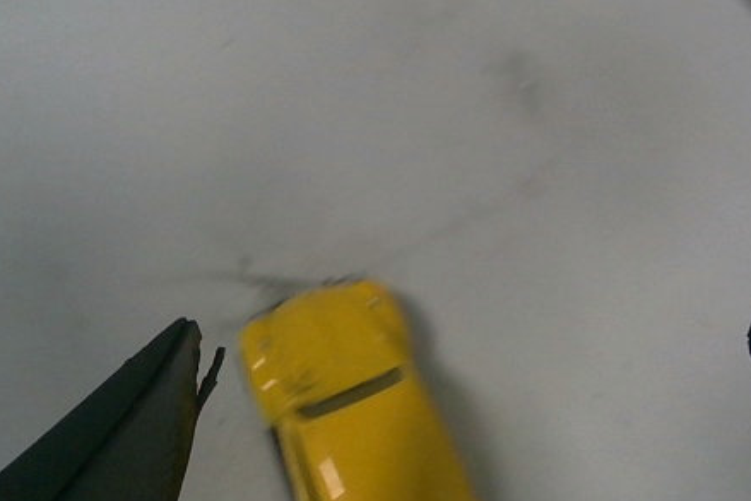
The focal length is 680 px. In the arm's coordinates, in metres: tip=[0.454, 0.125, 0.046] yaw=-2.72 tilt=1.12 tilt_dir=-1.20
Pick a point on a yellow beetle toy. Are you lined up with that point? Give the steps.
Yellow beetle toy: pixel (358, 436)
Spot straight below the gripper: (387, 443)
Offset right in the picture ≈ -0.007 m
Offset up in the picture ≈ 0.001 m
Picture right, in the arm's axes = (cos(yaw), sin(yaw)) = (cos(-2.72), sin(-2.72)) = (-0.912, -0.409)
Picture up, in the arm's axes = (-sin(yaw), cos(yaw)) = (0.409, -0.912)
Move = offset right × picture right + offset up × picture up = -0.007 × (-0.912, -0.409) + 0.001 × (0.409, -0.912) = (0.007, 0.002) m
Target = tip + move = (0.454, 0.125) + (0.007, 0.002) = (0.461, 0.127) m
Distance to move = √(0.007² + 0.002²) = 0.007 m
Lined up (within 0.02 m)? 0.007 < 0.02, so yes
